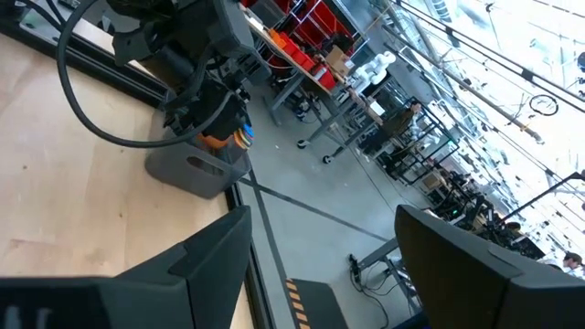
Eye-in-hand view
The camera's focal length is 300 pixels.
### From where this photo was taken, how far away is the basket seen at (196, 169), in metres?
About 0.417 metres.

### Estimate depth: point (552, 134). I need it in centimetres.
About 383.4 centimetres.

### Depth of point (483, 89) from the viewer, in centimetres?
About 443.0 centimetres.

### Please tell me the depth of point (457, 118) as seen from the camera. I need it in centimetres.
About 476.6 centimetres.

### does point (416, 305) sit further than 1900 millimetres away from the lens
Yes.

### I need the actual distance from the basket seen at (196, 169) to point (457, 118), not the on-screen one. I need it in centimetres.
About 522.8 centimetres.

